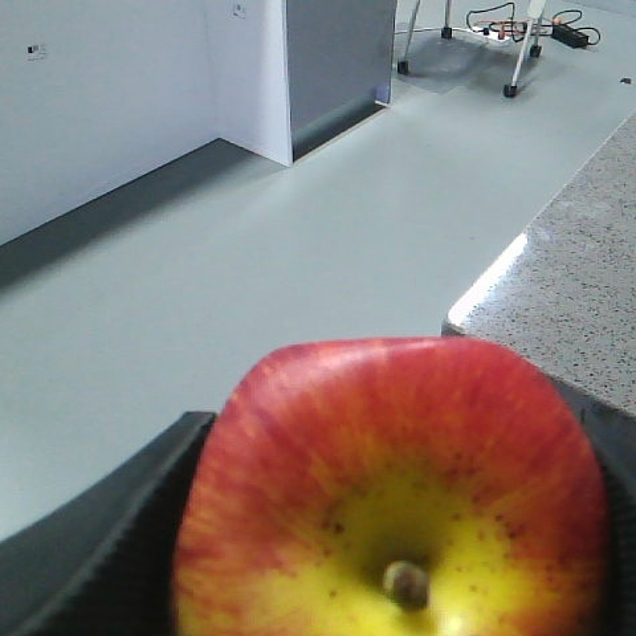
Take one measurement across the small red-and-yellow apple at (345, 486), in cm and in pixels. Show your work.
Real size ≈ 5.6 cm
Edges: (192, 486), (602, 486)
Size in the image = 602 - 192 = 410 px
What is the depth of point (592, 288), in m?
0.41
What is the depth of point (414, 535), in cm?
8.9
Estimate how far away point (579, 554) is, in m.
0.09
